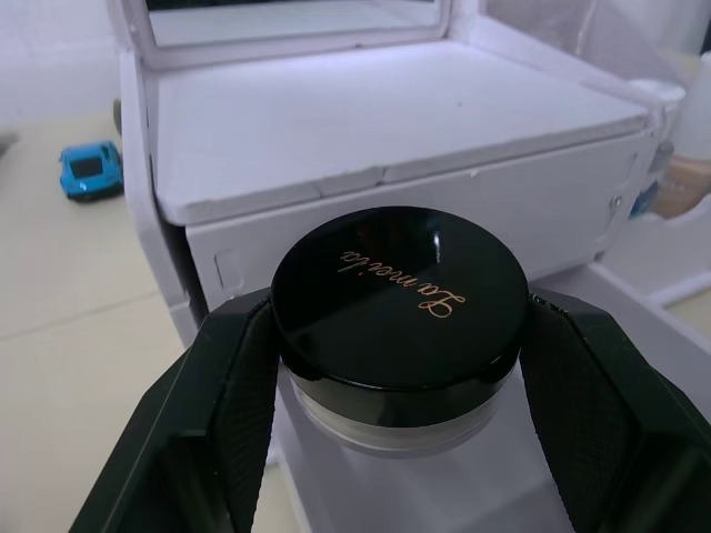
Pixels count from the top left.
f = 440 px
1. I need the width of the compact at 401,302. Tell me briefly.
I'd put it at 44 millimeters.
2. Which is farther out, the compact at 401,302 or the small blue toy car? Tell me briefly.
It's the small blue toy car.
